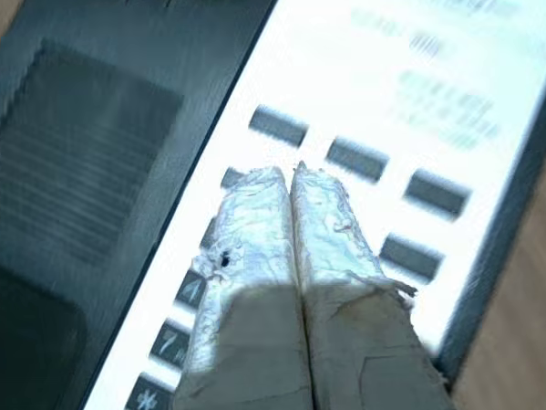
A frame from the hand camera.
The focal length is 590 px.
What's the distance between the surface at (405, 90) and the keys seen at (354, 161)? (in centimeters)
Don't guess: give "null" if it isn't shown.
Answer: Approx. 2.4 cm.
